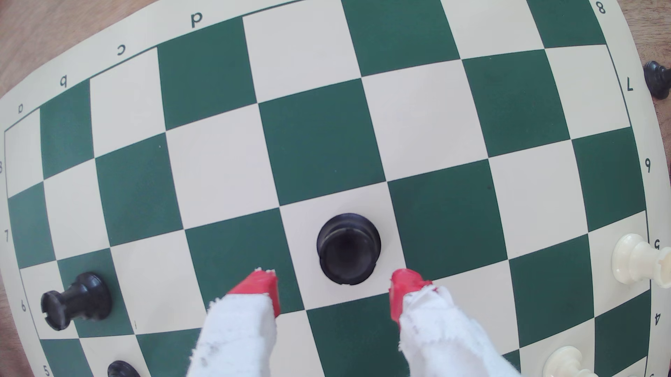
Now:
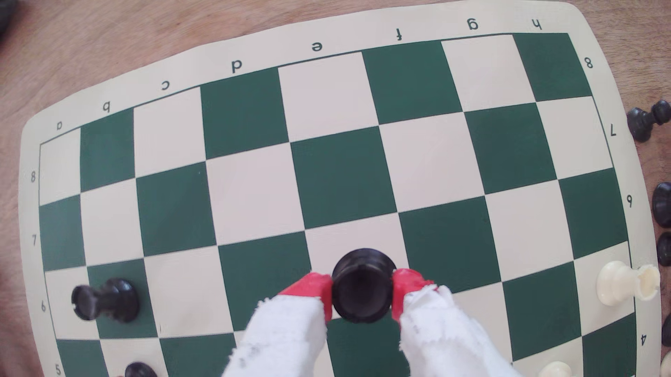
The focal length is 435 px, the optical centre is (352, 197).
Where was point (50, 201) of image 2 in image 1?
[17, 192]
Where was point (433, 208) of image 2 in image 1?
[428, 174]
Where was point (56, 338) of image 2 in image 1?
[39, 338]
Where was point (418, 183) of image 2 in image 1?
[410, 146]
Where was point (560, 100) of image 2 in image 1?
[572, 48]
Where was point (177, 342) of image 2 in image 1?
[153, 338]
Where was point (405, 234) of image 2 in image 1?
[396, 206]
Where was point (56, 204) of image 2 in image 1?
[22, 195]
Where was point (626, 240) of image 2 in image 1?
[644, 209]
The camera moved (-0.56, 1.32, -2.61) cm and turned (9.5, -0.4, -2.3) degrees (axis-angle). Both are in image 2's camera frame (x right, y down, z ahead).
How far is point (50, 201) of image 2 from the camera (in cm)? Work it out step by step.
Same point in image 1: (17, 192)
Lens distortion: too large to triangulate
Estimated depth: about 17.3 cm
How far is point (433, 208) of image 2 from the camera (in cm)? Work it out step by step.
Same point in image 1: (428, 174)
Lens distortion: small
Corrected for the turn = (428, 174) rotated by (-9.5, 0.4, 2.3) degrees = (431, 250)
Shift in y = 250 - 208 = 42 px
Pixels from centre = 250 - 197 = 53 px
Depth = (focal length * move down - pixels from centre * move ahead) / shift = (435 * 1.32 - 53 * (-2.61)) / 42 = (574.2 - (-138.33)) / 42 = 712.53 / 42 = 17.0 cm
